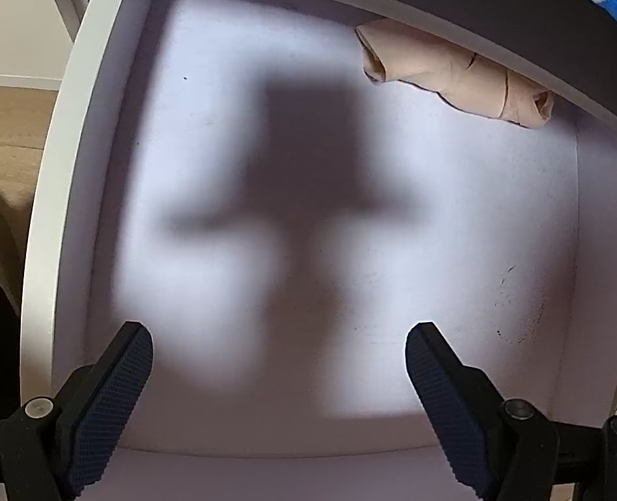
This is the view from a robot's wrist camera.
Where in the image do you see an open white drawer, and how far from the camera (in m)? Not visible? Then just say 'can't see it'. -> column 46, row 218, 0.12 m
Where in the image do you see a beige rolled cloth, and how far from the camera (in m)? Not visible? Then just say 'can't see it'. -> column 457, row 75, 0.25 m
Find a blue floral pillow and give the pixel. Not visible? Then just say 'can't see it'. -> can't see it
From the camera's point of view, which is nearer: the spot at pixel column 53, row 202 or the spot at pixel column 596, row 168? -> the spot at pixel column 53, row 202
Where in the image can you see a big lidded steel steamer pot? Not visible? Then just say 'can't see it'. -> can't see it
